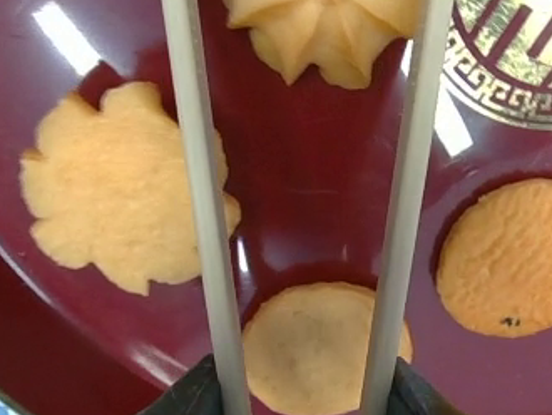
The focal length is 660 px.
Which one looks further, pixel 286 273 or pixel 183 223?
pixel 286 273

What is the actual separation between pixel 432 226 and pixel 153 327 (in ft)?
0.240

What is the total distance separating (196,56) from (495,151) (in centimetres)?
6.9

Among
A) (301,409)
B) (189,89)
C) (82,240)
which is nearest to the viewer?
(189,89)

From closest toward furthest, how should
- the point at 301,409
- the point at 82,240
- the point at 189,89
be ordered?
the point at 189,89 < the point at 82,240 < the point at 301,409

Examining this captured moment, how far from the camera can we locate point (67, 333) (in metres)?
0.162

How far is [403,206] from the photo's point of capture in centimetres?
11.9

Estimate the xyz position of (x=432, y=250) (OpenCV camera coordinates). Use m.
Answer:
(0.038, 0.010, 0.157)

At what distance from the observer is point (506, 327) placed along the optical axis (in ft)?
0.527

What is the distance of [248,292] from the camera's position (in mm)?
162

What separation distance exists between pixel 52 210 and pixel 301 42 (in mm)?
60

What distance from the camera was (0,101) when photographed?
141 mm

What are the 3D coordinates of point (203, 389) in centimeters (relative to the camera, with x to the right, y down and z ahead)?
(-1.3, 3.3, 11.7)

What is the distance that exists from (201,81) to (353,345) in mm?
76

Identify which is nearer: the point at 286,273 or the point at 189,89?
the point at 189,89

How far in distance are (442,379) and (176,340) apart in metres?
0.072

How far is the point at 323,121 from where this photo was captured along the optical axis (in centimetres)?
14.4

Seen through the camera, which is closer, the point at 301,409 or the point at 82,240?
the point at 82,240

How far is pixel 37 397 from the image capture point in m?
0.149

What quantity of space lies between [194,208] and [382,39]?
0.048 m

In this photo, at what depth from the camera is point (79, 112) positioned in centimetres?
12.8

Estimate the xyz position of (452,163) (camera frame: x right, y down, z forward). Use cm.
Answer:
(4.0, -1.0, 14.8)

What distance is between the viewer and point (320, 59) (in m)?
0.130
